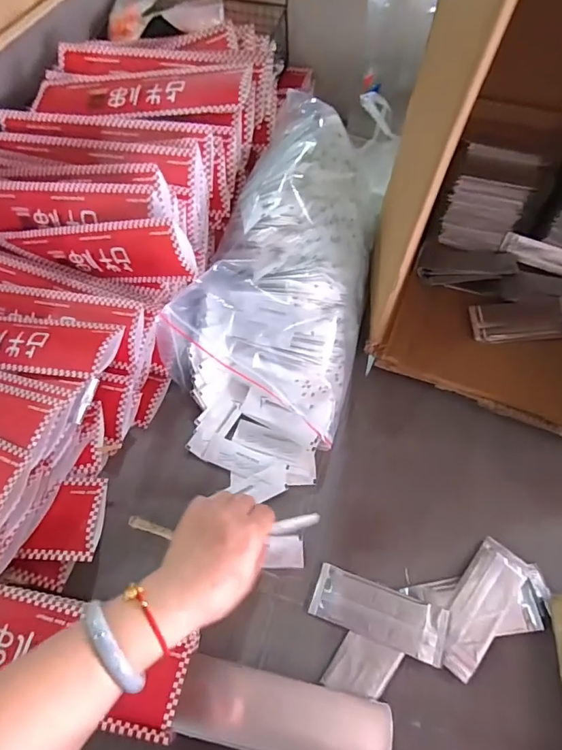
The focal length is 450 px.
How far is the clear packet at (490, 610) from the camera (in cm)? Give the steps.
Endpoints: (511, 552), (446, 668)
Real span ≈ 12.7 cm
Apparent span = √((511 - 446)² + (668 - 552)²) = 133 px
Distance from the camera = focal length · real span / apparent span = 450 · 12.7 / 133 = 43.0 cm
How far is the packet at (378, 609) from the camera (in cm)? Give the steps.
Endpoints: (313, 589), (445, 641)
Real span ≈ 13.2 cm
Apparent span = √((445 - 313)² + (641 - 589)²) = 142 px
Distance from the camera = focal length · real span / apparent span = 450 · 13.2 / 142 = 41.8 cm
